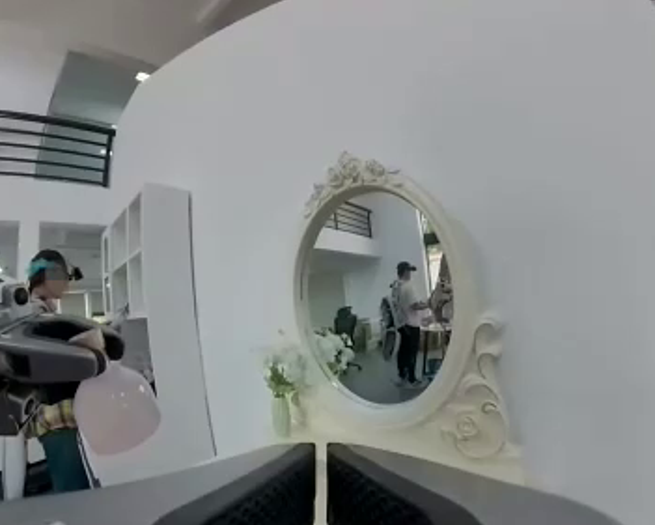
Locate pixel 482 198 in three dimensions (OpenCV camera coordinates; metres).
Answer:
(0.335, -0.144, 0.573)

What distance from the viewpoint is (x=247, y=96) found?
1135mm

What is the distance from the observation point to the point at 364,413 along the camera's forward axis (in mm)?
682

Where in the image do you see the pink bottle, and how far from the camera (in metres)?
(112, 410), 0.190 metres

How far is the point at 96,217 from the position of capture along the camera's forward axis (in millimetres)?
2683

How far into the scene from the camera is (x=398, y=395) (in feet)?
2.188

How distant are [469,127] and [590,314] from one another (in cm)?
47.9

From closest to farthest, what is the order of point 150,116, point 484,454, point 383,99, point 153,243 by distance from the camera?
point 484,454 < point 383,99 < point 153,243 < point 150,116

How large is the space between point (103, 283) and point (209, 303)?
1.194m

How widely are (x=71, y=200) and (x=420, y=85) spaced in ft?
11.742

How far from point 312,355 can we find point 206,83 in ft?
5.119

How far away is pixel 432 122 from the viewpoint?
0.648m

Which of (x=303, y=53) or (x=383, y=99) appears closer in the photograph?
(x=383, y=99)

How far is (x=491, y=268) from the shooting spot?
21.70 inches

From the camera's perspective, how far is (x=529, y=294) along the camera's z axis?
0.504 m

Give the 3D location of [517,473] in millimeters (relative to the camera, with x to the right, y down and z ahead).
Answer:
(431, 459, 455)

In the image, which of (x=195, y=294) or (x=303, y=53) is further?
(x=195, y=294)

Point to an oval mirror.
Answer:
(368, 296)

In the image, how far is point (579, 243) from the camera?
1.501 ft
